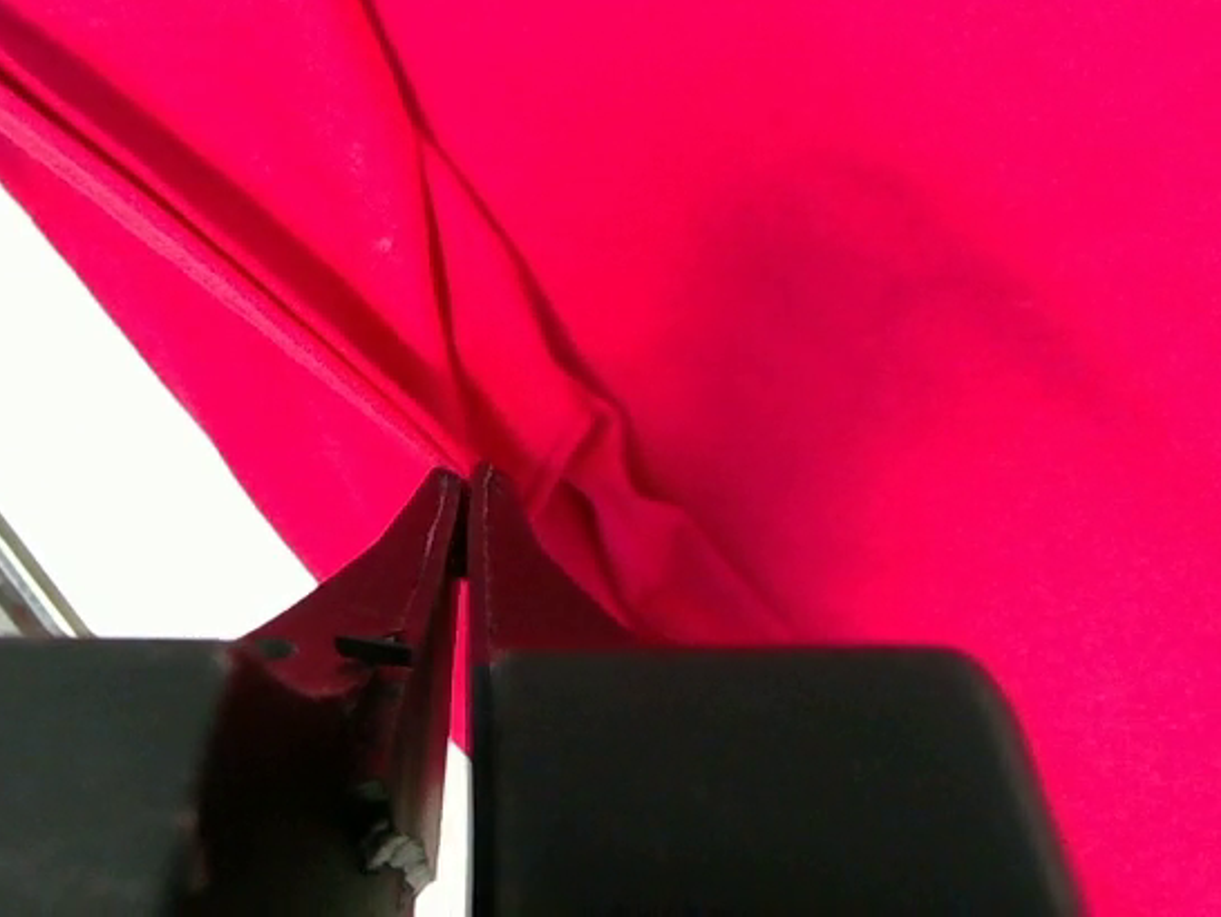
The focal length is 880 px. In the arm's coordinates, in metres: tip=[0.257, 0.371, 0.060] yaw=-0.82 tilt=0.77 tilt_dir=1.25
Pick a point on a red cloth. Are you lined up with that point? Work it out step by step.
Red cloth: pixel (741, 191)
Going straight down, the gripper lands at: (540, 444)
Offset right in the image ≈ 0.036 m
Offset up in the image ≈ 0.050 m
Image right, in the arm's axes = (cos(yaw), sin(yaw)) = (cos(-0.82), sin(-0.82)) = (0.682, -0.731)
Image up, in the arm's axes = (-sin(yaw), cos(yaw)) = (0.731, 0.682)
Move = offset right × image right + offset up × image up = 0.036 × (0.682, -0.731) + 0.050 × (0.731, 0.682) = (0.061, 0.008) m
Target = tip + move = (0.257, 0.371) + (0.061, 0.008) = (0.318, 0.379) m
Distance to move = √(0.061² + 0.008²) = 0.062 m
Lined up (within 0.02 m)? 0.062 ≥ 0.02, so no
